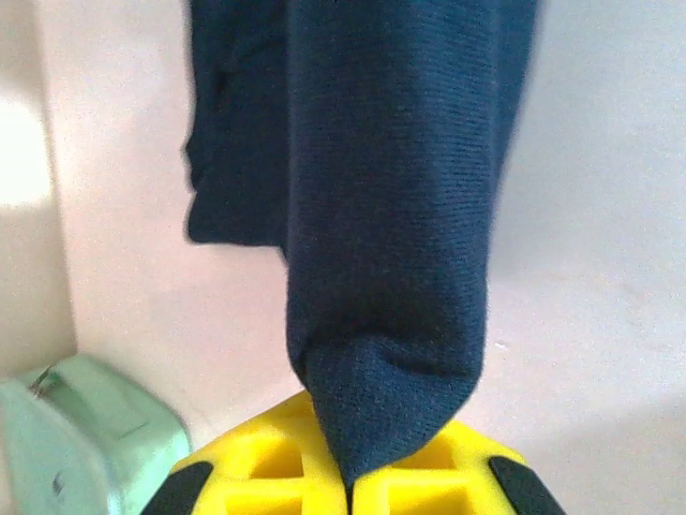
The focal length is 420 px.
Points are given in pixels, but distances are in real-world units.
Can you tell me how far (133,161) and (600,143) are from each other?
0.398 metres

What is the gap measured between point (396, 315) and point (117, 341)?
0.528m

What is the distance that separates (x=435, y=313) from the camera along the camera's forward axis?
0.226ft

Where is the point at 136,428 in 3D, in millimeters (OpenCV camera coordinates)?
(-214, 177, 432)

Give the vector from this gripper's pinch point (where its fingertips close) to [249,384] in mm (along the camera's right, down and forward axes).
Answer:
(-88, 82, 292)

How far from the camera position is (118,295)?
0.483 m

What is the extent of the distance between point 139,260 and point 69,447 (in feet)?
0.665

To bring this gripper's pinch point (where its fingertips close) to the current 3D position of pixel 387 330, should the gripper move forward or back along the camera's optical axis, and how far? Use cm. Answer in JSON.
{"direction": "back", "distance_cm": 2.2}

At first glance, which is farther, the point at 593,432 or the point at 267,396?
the point at 267,396

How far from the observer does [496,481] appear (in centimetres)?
5.7

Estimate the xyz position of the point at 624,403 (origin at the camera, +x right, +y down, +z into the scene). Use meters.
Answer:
(0.148, 0.078, 0.220)

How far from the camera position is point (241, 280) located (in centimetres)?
36.3

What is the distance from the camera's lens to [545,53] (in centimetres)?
20.9

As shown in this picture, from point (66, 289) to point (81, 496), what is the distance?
0.262 metres

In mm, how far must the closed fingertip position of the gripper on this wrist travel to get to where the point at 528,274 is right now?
175

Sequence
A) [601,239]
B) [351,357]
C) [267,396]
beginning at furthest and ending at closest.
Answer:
[267,396] > [601,239] > [351,357]

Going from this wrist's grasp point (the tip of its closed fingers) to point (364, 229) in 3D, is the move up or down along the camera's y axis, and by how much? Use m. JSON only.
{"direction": "up", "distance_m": 0.040}

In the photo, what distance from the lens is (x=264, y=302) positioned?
353 millimetres

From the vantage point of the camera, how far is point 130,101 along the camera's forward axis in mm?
400

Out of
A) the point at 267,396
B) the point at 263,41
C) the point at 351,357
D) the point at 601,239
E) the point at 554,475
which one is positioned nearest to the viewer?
the point at 351,357

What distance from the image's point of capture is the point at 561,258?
22.3cm

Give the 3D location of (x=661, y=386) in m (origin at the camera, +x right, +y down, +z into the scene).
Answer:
(0.160, 0.065, 0.210)

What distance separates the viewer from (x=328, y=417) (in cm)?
6.7

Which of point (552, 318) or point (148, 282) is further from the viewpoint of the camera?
point (148, 282)

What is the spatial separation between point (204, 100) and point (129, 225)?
0.182 meters

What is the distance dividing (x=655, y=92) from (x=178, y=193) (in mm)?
354
